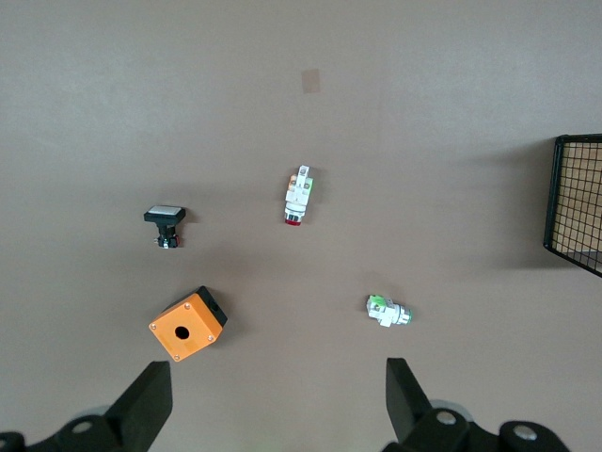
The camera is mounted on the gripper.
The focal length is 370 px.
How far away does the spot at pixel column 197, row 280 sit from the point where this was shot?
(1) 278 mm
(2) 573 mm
2
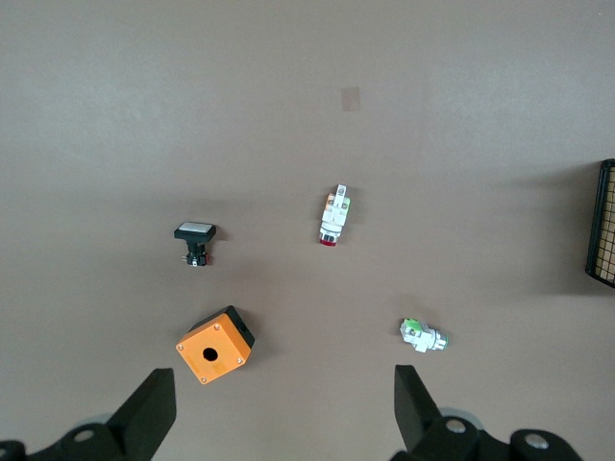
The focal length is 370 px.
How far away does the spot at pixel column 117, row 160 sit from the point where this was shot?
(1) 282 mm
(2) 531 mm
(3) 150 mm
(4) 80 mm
2
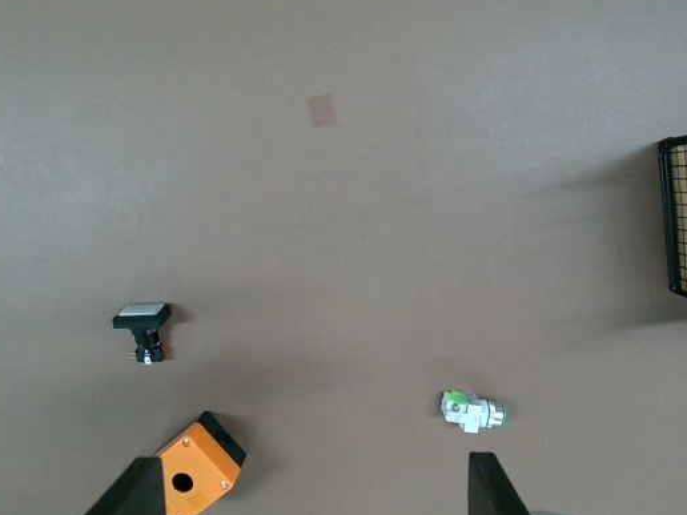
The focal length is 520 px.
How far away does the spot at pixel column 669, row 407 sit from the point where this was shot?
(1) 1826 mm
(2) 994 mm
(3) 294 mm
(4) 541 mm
4
